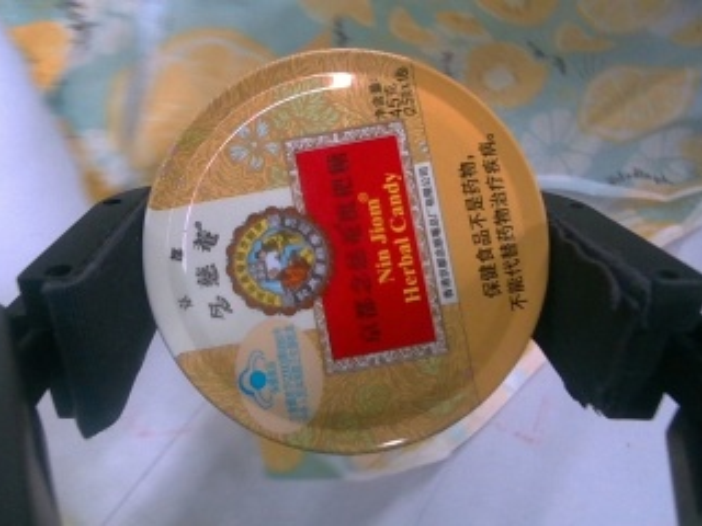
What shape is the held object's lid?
Round
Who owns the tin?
Can't tell from the photo
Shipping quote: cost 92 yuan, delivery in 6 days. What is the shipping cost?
The shipping cost is 92 yuan.
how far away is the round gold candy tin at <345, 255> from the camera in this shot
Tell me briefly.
Maybe 7.6cm.
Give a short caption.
Gripper holding a Nin Jiom Herbal Candy tin
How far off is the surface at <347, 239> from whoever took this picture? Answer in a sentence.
The surface at <347, 239> sits about 7.6cm away.
